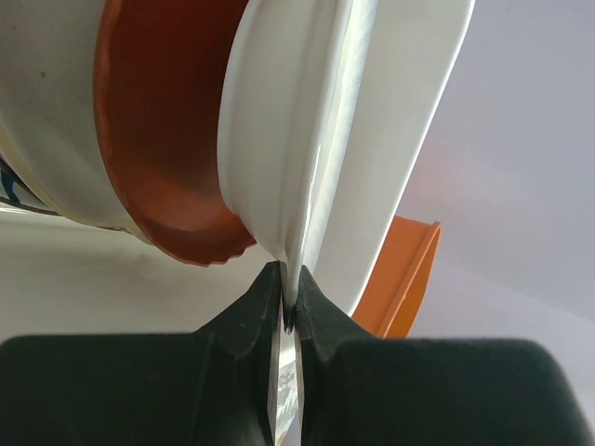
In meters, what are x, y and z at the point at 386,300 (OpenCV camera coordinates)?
(0.139, 0.107, 0.525)

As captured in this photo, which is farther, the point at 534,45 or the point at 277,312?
the point at 534,45

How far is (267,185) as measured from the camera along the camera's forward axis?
0.465 ft

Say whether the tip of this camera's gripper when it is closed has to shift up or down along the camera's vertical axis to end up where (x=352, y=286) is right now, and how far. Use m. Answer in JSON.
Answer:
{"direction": "down", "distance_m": 0.029}

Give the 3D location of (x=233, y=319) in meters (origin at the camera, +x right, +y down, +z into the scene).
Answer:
(-0.013, 0.022, 0.087)

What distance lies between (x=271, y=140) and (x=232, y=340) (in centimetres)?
8.2

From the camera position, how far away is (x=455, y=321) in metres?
0.944

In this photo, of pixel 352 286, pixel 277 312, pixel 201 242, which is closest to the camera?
pixel 277 312

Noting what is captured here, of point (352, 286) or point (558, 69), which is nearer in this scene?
point (352, 286)

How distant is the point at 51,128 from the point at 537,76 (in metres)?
0.423

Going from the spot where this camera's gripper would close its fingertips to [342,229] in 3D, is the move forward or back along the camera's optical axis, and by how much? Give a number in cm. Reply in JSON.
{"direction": "forward", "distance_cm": 13.9}

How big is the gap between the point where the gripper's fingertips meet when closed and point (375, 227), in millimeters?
148

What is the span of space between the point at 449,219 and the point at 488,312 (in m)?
0.345

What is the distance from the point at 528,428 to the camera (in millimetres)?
29

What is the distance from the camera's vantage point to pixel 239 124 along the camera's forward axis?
5.44 inches

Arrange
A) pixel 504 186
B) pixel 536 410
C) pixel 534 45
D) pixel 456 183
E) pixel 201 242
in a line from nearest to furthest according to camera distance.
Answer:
pixel 536 410 → pixel 201 242 → pixel 534 45 → pixel 504 186 → pixel 456 183

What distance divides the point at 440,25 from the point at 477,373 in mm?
292

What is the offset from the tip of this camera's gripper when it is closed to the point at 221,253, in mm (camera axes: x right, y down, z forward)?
(-34, -4, 41)

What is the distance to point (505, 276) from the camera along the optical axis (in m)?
0.870

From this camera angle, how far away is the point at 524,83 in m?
0.376

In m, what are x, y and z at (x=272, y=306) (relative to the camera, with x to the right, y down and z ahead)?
(-0.005, 0.021, 0.098)

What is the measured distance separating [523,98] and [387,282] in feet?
0.950

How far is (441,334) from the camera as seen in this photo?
3.092 feet

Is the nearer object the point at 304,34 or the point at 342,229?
the point at 304,34

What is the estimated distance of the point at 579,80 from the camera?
1.126 ft

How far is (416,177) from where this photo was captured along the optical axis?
0.664 metres

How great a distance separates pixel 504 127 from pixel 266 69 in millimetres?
424
